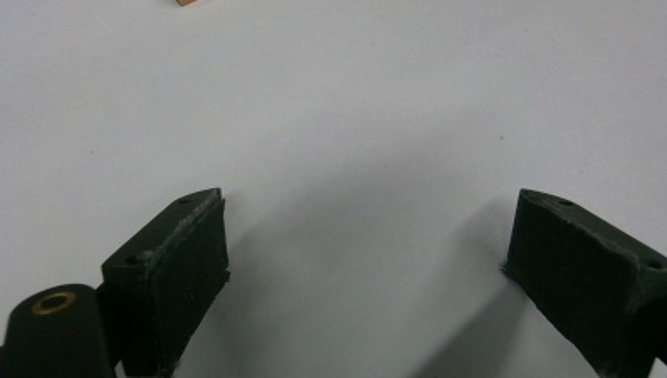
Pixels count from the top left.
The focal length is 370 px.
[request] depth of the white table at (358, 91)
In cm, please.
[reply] Approximately 16.7cm
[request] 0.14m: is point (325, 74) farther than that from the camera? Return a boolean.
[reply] True
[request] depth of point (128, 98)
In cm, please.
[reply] Approximately 16.7cm
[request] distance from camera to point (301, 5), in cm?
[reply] Approximately 19.2cm
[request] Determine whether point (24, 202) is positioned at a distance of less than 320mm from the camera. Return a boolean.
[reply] True
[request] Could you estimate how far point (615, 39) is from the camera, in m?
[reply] Approximately 0.179m
